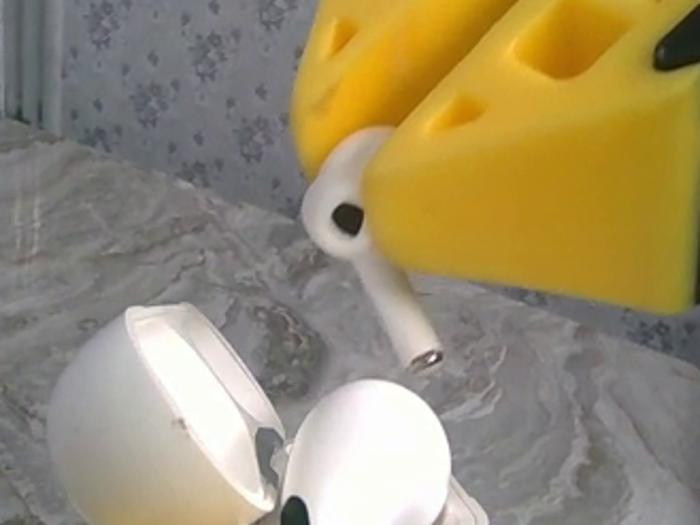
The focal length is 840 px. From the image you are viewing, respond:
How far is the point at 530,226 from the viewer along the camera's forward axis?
9.4cm

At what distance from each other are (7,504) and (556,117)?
0.406m

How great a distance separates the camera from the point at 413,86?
0.373 ft

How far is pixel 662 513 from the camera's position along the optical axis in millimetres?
501

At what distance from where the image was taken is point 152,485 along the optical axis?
7.0 cm

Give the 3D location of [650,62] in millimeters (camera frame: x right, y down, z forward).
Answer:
(29, -20, 81)

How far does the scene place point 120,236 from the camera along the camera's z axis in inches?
26.00

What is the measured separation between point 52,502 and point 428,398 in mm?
245

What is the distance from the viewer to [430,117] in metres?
0.095

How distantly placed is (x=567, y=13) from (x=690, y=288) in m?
0.035

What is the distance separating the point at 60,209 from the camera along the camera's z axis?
2.230 ft

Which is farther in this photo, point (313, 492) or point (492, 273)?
point (492, 273)

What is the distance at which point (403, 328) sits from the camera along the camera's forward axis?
10.1 centimetres

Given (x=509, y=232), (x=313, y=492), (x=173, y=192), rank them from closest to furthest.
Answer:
(x=313, y=492) < (x=509, y=232) < (x=173, y=192)

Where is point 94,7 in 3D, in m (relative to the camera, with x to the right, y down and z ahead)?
(-0.246, -0.246, 0.807)

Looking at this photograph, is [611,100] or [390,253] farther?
[390,253]

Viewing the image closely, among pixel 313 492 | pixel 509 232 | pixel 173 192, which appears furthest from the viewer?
pixel 173 192

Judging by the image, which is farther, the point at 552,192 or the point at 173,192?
the point at 173,192

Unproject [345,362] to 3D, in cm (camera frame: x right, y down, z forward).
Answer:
(-0.3, 6.8, 57.2)

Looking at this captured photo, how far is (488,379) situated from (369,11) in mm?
498

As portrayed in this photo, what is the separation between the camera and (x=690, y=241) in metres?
0.092

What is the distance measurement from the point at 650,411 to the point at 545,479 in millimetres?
128

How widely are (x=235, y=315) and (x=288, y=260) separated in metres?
0.096
